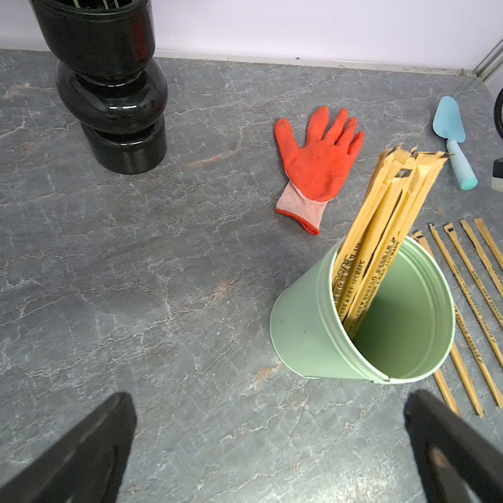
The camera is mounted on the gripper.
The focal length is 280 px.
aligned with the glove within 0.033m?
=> no
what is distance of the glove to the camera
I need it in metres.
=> roughly 0.424m
